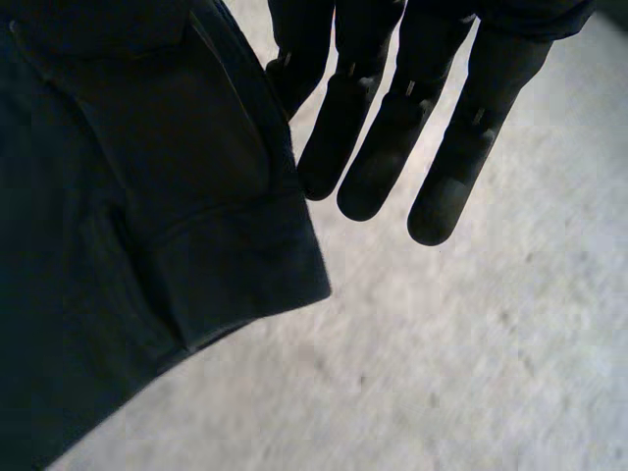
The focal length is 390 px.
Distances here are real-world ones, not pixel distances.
distance from pixel x=549, y=242 to pixel x=437, y=445: 432 mm
distance from pixel x=413, y=186 to pixel x=499, y=355: 306 mm
distance from pixel x=574, y=202 to pixel x=355, y=377: 588 mm
pixel x=499, y=355 depth: 594 mm
camera-nearest of pixel x=413, y=186 and pixel x=337, y=347: pixel x=337, y=347
sensor-to-pixel x=574, y=202 distance: 770 mm
pixel x=437, y=445 depth (from camera): 515 mm
